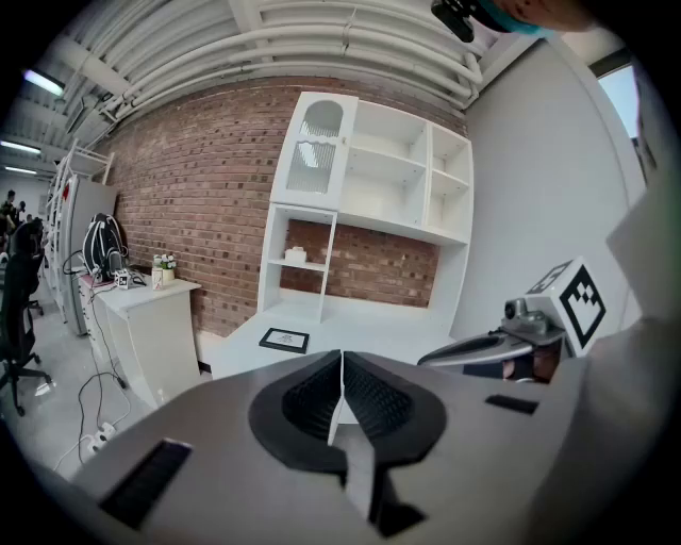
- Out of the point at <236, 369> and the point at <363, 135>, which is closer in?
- The point at <236, 369>
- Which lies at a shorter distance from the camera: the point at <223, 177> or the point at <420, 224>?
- The point at <420, 224>
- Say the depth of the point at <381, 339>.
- 655mm
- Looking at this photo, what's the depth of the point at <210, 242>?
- 922mm
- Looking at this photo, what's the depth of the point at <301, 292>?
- 927mm
